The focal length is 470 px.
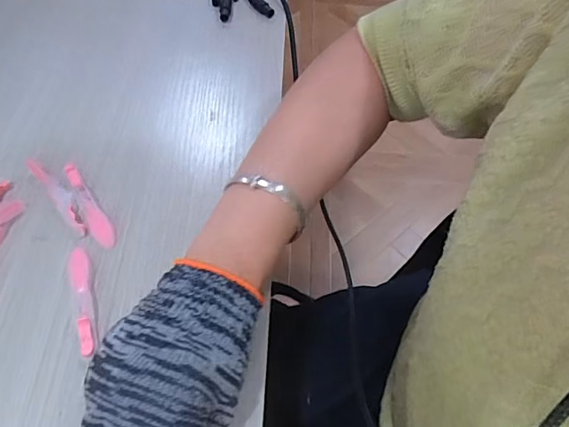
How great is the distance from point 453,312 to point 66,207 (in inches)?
10.46

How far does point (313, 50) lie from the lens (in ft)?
5.287

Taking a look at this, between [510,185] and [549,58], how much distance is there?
60 millimetres

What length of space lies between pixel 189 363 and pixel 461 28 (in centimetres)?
22.8

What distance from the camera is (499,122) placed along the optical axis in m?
0.238

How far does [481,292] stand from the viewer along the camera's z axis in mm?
228

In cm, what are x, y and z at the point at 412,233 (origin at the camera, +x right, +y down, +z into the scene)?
(32.8, 5.2, 120.6)

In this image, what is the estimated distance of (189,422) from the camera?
0.683 feet

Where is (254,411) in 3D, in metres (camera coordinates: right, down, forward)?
(-0.018, 0.117, 0.277)

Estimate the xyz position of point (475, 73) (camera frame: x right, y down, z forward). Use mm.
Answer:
(106, -78, 261)

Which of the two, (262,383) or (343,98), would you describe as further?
(343,98)

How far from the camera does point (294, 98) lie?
0.322m

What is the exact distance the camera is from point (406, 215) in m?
1.205

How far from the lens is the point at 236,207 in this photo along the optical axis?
0.918 ft

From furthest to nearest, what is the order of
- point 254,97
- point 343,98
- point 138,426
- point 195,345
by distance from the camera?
1. point 254,97
2. point 343,98
3. point 195,345
4. point 138,426

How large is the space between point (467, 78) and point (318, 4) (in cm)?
152.3

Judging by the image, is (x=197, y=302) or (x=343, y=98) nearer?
(x=197, y=302)

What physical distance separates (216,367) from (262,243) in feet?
0.254

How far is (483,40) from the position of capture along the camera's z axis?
9.95 inches

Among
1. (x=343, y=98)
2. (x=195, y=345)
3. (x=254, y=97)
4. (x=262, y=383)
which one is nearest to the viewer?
(x=195, y=345)

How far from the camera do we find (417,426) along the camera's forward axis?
0.930ft

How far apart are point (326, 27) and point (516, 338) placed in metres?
1.605

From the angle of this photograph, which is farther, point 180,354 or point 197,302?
point 197,302
